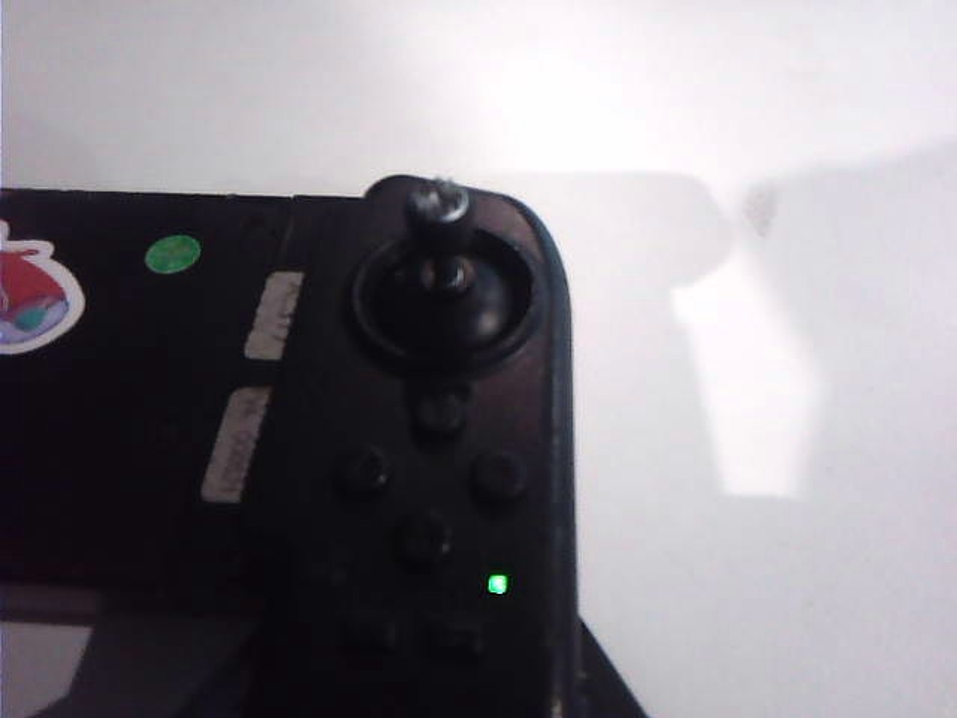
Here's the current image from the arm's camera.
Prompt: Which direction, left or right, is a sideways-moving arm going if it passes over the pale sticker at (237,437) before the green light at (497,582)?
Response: right

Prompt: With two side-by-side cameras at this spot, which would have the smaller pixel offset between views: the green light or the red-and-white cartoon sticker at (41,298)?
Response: the red-and-white cartoon sticker

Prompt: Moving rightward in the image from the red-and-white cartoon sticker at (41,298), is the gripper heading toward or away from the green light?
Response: toward

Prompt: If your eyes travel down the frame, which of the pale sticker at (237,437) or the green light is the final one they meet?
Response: the green light

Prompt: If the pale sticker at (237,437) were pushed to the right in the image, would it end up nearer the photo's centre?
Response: yes

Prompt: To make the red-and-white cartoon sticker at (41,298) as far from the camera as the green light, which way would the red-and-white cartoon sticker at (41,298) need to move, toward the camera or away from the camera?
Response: toward the camera

